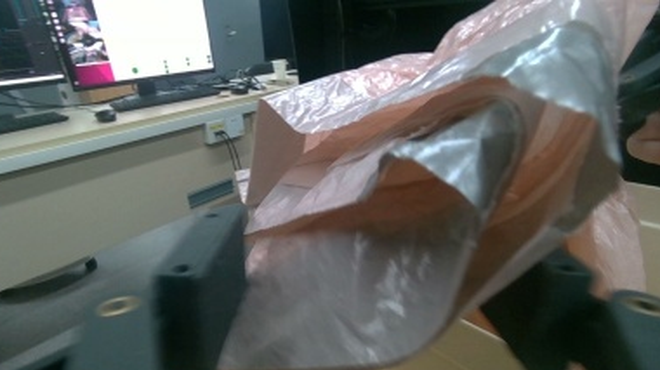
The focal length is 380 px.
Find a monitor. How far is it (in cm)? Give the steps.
Location: (131, 42)
Endpoints: (59, 47), (209, 47)
Size in the image = 209 - 59 = 150 px
True size ≈ 59.3 cm
Distance = focal length · true size / size in the image = 380 · 59.3 / 150 = 150.2 cm
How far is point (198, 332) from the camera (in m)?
0.072
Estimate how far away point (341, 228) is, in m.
0.089
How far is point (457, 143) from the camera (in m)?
0.074
